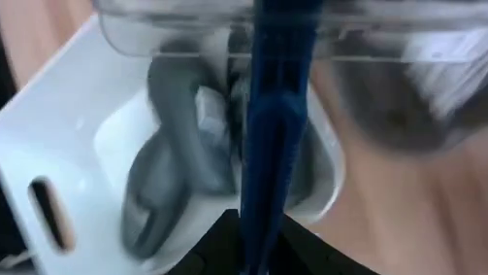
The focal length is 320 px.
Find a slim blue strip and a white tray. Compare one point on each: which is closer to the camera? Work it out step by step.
Slim blue strip: at (286, 17), depth ≈ 4.8 cm
White tray: at (76, 125), depth ≈ 24.8 cm
Depths: 4.8 < 24.8
Answer: slim blue strip
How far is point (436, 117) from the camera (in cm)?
16.0
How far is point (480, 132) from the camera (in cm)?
16.3
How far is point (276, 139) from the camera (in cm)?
5.9
